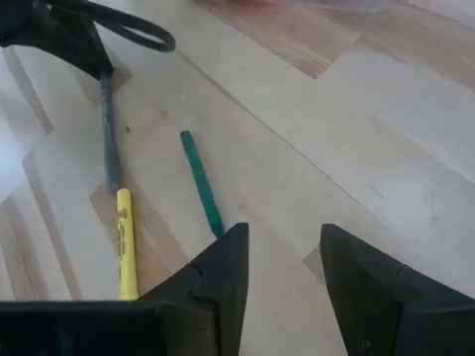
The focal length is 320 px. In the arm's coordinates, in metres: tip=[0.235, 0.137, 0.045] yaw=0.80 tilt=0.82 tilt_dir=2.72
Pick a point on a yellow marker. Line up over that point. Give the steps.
Yellow marker: at (126, 216)
Where the gripper would land: (321, 263)
Gap right in the picture ~ -0.130 m
Gap up in the picture ~ 0.037 m
Picture right, in the arm's axes = (cos(yaw), sin(yaw)) = (cos(0.80), sin(0.80)) = (0.697, 0.717)
Picture up, in the arm's axes = (-sin(yaw), cos(yaw)) = (-0.717, 0.697)
Move = gap right * picture right + gap up * picture up = -0.130 * (0.697, 0.717) + 0.037 * (-0.717, 0.697) = (-0.117, -0.067) m
New position = tip + move = (0.235, 0.137) + (-0.117, -0.067) = (0.118, 0.070) m
Length of the move = sqrt((-0.117)**2 + (-0.067)**2) = 0.135 m
Already lined up (within 0.02 m)? 0.135 >= 0.02, so no
